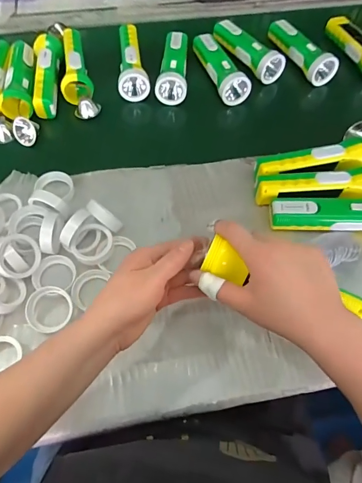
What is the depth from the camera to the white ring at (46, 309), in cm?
42.9
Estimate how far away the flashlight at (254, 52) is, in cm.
68.3
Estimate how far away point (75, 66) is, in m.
0.620
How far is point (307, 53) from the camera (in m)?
0.657
